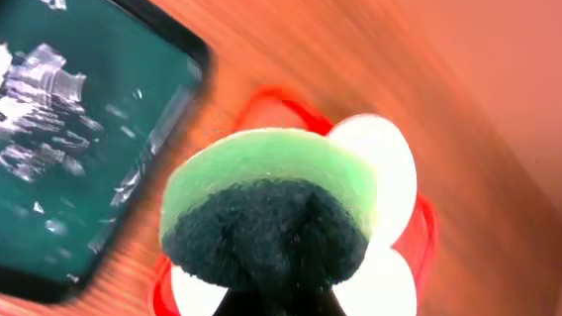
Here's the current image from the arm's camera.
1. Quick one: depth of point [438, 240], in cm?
The depth is 56.7 centimetres.
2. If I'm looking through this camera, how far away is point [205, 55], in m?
I'd estimate 0.358 metres.
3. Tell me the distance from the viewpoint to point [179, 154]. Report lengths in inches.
I'd say 13.6 inches.
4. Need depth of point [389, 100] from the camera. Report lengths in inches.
Estimated at 19.9 inches.
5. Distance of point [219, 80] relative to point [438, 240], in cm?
Best guess: 46.6 centimetres.
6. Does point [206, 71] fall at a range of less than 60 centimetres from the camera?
yes
